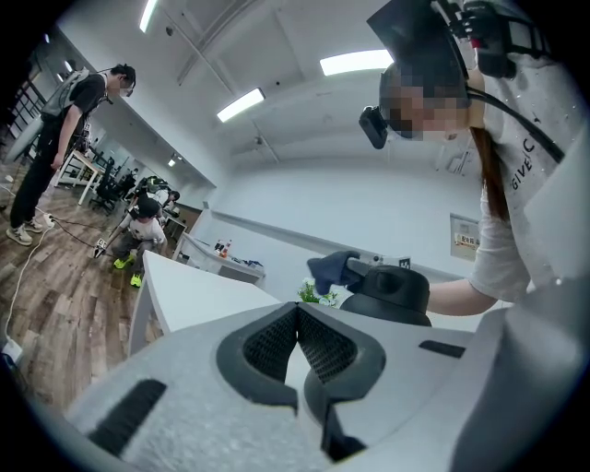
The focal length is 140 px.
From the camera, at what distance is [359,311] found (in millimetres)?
152

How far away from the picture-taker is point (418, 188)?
1547mm

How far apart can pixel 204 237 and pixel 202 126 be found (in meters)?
2.966

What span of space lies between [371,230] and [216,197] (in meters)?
3.929

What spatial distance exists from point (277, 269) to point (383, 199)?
182.2 cm

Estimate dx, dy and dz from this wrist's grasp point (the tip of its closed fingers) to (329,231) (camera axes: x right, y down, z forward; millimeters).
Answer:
(456, -94, 1745)

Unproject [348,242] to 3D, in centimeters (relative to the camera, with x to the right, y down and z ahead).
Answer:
(66.1, 10.1, 168.7)

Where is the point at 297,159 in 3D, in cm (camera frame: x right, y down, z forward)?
(4.3, -165.1, 284.7)

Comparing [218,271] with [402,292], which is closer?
[402,292]

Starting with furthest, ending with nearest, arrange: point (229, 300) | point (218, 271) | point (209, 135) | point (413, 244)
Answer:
point (209, 135) > point (218, 271) > point (413, 244) > point (229, 300)

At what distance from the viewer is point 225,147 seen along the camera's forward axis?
3451mm

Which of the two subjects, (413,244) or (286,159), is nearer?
(413,244)

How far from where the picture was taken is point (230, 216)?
116.81 inches

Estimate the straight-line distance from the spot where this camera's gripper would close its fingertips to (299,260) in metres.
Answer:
1.870

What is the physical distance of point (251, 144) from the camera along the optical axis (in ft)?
10.314

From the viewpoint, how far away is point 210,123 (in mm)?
2808

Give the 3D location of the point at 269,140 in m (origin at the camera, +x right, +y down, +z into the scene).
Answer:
(-0.590, -2.170, 2.819)

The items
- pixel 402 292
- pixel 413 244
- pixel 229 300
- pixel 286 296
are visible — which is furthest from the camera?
pixel 286 296

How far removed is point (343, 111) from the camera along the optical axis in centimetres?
174.4

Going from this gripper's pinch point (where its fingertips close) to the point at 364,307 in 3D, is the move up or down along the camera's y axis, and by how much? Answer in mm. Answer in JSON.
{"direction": "down", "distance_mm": 36}

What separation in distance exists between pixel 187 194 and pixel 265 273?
556.9cm

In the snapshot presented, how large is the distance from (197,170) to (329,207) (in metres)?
3.513

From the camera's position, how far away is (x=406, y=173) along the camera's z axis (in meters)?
1.714

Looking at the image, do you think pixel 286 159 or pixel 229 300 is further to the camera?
pixel 286 159

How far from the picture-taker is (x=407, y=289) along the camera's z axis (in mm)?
131

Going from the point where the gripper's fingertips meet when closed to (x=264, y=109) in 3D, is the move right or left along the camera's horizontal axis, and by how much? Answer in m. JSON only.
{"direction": "left", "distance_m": 0.605}

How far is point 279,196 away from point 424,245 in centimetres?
234.3
